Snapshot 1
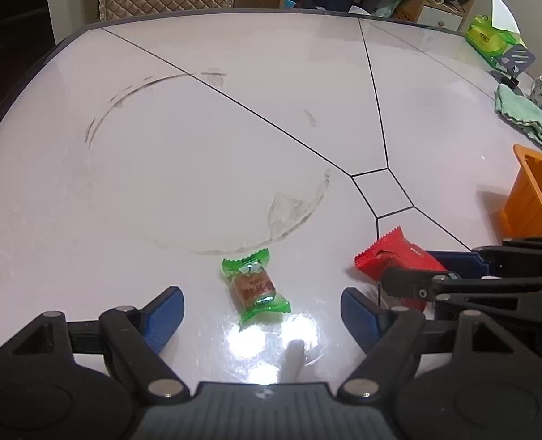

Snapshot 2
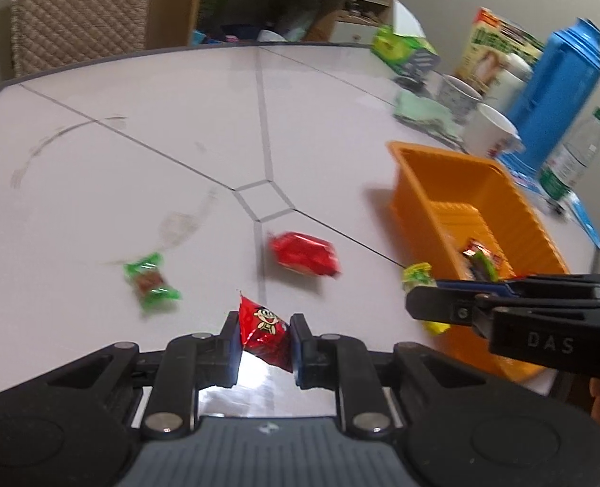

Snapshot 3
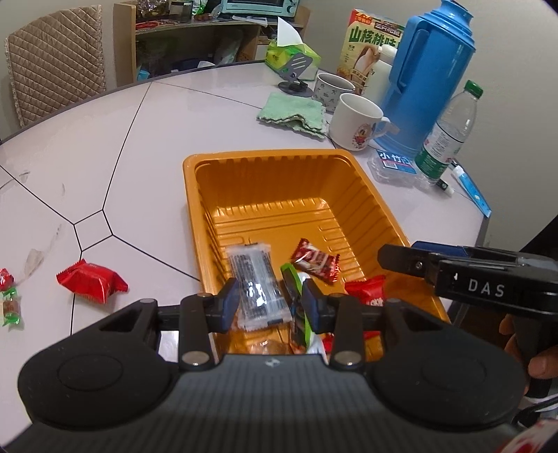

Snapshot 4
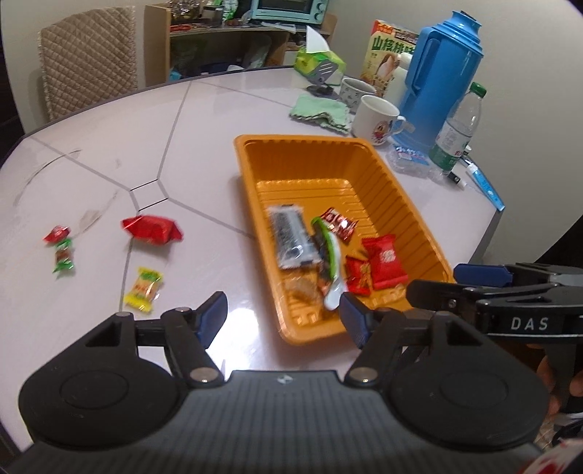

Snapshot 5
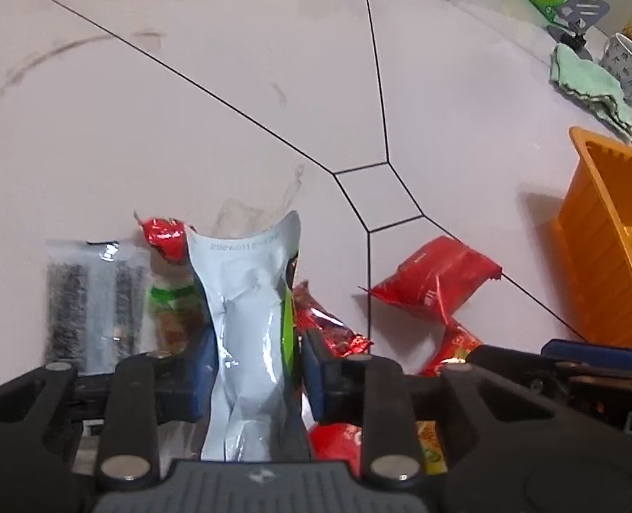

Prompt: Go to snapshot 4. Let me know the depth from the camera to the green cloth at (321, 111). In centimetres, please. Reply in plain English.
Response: The green cloth at (321, 111) lies at roughly 53.6 centimeters from the camera.

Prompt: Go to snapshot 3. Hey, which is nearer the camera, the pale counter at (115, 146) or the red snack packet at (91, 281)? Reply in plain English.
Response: Measured from the camera, the closer of the pale counter at (115, 146) and the red snack packet at (91, 281) is the red snack packet.

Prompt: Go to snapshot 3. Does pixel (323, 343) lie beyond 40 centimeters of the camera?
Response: no

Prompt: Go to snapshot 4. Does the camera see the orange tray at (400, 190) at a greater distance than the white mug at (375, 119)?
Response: no

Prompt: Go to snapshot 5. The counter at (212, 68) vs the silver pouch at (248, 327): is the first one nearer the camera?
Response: no

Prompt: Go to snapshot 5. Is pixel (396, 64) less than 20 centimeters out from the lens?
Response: no

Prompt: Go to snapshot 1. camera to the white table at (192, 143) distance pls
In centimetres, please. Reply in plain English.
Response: The camera is separated from the white table at (192, 143) by 27.2 centimeters.

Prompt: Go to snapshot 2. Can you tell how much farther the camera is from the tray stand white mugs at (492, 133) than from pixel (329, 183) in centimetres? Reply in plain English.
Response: The depth gap between pixel (329, 183) and the farther tray stand white mugs at (492, 133) is 11.3 centimeters.

